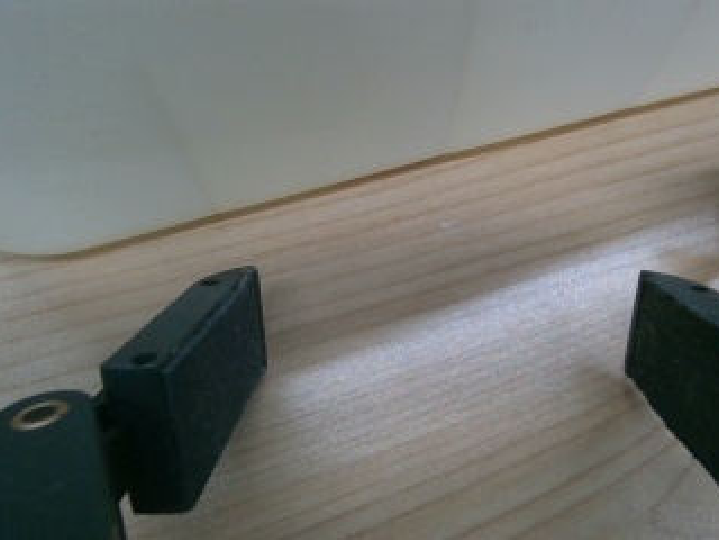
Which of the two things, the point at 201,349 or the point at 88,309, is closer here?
the point at 201,349

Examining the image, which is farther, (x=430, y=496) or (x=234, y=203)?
(x=234, y=203)

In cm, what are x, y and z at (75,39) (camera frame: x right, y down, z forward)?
(-4.0, -3.3, 7.2)

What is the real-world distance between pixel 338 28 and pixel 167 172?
0.044 m

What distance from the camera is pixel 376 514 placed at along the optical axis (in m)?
0.091

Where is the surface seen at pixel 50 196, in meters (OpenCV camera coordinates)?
(-0.058, -0.014, 0.097)

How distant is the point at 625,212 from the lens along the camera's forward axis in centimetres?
12.1

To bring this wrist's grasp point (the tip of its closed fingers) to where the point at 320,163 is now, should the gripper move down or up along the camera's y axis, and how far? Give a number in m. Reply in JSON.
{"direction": "up", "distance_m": 0.032}

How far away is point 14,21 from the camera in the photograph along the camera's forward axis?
0.223 ft

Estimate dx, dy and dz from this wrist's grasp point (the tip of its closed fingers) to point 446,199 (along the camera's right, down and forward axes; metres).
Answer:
(0.003, -0.026, 0.013)

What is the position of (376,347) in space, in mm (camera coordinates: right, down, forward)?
(4, 17, 106)

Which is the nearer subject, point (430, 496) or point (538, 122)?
point (430, 496)

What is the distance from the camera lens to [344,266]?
0.116 meters

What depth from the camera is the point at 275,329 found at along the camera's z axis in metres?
0.109

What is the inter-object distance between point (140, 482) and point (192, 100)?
61 mm

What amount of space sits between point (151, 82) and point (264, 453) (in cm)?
7.0

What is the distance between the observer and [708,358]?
6.8 centimetres

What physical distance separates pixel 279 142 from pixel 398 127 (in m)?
0.027

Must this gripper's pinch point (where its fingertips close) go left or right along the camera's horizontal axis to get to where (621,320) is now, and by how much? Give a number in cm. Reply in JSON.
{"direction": "right", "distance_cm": 4.1}

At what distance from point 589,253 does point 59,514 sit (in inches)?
4.42

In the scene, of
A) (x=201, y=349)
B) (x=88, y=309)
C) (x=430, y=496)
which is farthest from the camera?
(x=88, y=309)

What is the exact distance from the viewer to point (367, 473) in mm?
94

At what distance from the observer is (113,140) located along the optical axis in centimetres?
9.0

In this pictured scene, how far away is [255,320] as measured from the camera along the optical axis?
89mm

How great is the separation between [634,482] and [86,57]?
0.393 ft

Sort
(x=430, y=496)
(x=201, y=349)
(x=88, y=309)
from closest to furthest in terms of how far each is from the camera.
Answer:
(x=201, y=349) < (x=430, y=496) < (x=88, y=309)

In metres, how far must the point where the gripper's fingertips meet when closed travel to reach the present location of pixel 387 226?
0.024
